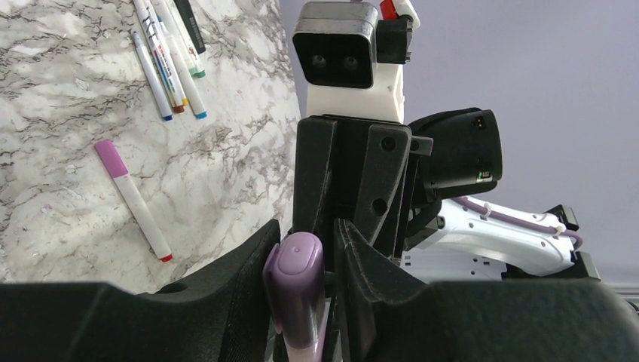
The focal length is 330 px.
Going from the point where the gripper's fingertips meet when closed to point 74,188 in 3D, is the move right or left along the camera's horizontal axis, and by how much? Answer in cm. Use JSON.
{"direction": "left", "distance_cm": 17.7}

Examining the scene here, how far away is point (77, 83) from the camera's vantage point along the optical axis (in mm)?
248

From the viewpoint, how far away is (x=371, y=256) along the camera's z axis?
9.7 centimetres

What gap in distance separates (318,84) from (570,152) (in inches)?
26.31

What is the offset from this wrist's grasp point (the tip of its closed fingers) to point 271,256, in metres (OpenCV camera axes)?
(-0.009, 0.005, -0.042)

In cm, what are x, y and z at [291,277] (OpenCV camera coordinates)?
(-1.0, 2.8, 9.9)

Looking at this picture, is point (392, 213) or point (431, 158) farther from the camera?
point (431, 158)

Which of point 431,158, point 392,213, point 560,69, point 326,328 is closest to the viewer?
point 326,328

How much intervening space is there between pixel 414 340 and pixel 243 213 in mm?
437

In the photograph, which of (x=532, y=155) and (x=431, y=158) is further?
(x=532, y=155)

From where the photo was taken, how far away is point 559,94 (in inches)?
24.18

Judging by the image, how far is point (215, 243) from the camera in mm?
395

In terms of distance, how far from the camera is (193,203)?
1.192 feet

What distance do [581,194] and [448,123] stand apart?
60.7 cm

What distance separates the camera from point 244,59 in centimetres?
50.3

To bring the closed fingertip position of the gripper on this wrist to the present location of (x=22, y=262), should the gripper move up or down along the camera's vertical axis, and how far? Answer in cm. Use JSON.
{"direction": "down", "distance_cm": 3.0}

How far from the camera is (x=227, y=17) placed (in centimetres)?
46.6

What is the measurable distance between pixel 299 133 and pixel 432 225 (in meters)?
0.190

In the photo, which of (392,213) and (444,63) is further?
(444,63)

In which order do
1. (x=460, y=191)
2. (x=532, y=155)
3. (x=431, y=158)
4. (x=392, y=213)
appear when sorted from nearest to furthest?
(x=392, y=213)
(x=431, y=158)
(x=460, y=191)
(x=532, y=155)

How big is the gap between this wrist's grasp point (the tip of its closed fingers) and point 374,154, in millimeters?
53

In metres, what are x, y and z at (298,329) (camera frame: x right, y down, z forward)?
(-0.008, 0.050, 0.113)

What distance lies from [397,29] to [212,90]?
31.3cm

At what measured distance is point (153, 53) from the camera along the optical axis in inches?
12.63

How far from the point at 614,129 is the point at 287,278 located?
0.774 meters

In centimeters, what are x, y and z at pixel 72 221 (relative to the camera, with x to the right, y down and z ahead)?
(-18.3, 2.6, 23.6)

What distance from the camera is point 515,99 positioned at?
0.635 m
